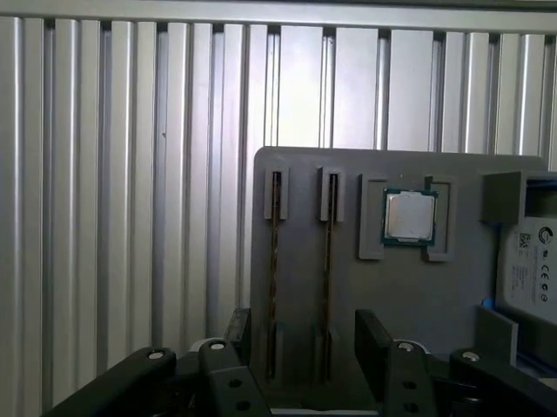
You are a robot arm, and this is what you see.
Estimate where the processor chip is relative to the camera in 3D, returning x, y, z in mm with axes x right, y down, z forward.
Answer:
(86, 7, 227)
